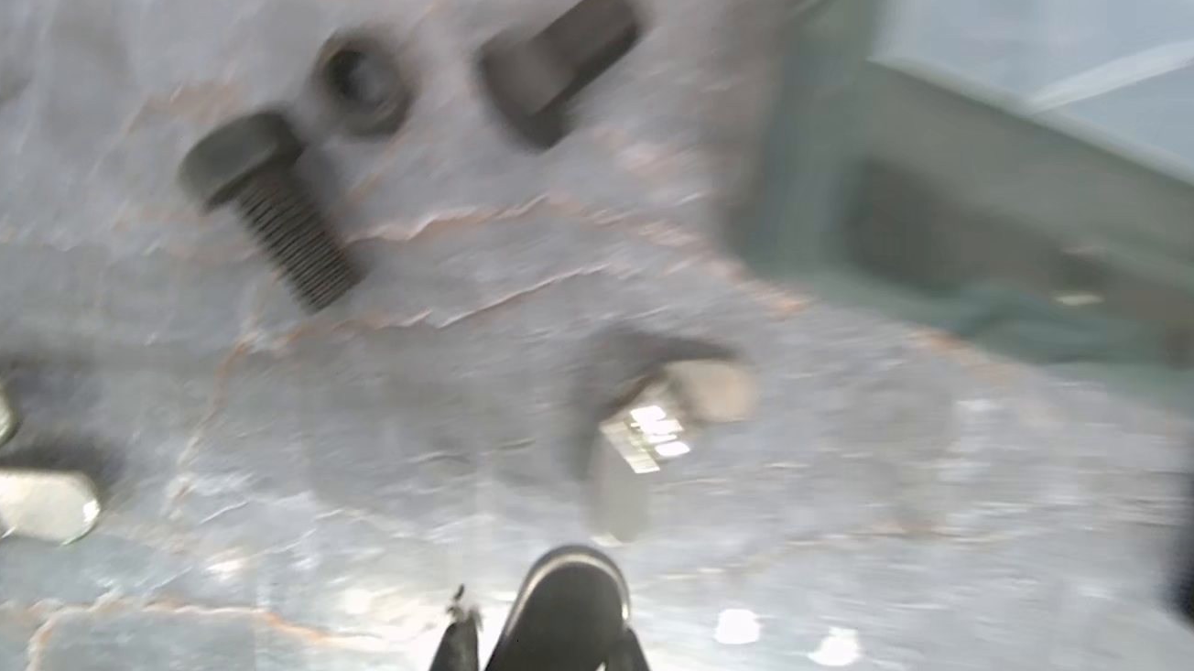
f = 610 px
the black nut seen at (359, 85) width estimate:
20 millimeters.
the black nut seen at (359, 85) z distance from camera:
144 millimeters.
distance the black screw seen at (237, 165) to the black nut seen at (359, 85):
35 millimeters.
